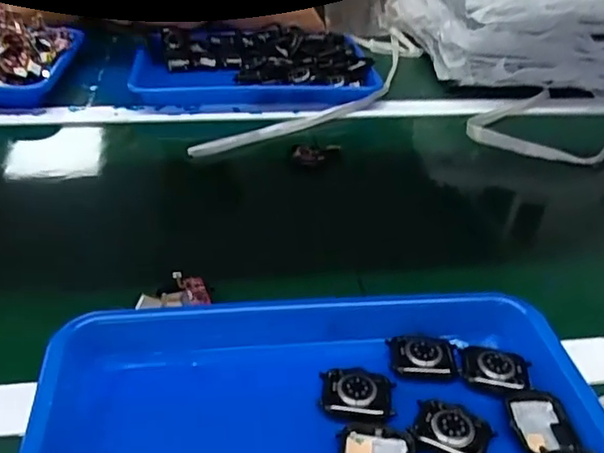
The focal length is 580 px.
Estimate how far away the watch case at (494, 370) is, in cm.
38.1
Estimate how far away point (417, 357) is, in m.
0.39
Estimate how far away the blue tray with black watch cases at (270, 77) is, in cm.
84.1
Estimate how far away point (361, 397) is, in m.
0.36
